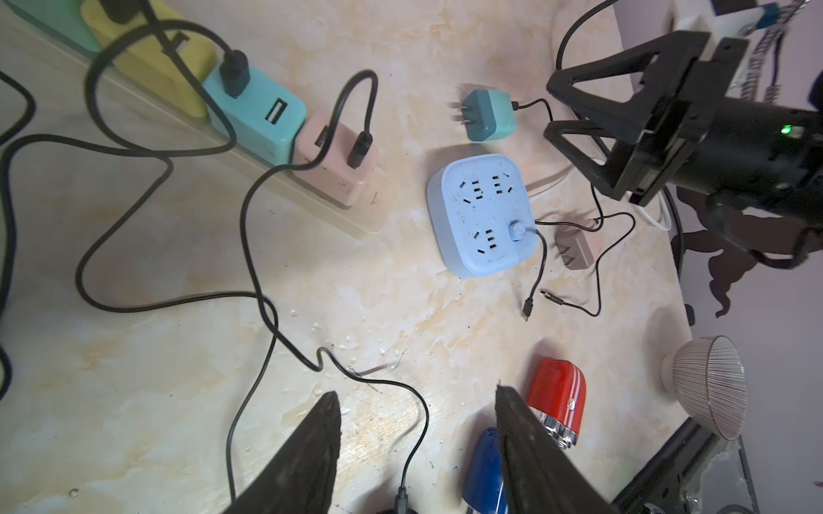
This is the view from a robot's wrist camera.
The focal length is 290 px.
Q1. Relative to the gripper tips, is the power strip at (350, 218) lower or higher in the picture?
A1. higher

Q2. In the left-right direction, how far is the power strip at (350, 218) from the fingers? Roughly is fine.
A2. 4 cm left

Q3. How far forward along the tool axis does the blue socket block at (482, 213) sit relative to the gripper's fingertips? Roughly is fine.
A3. 17 cm

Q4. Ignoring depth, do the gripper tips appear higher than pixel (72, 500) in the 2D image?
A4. yes

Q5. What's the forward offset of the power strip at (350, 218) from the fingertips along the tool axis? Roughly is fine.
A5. 12 cm

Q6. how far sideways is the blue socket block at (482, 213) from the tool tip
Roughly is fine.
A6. 6 cm right

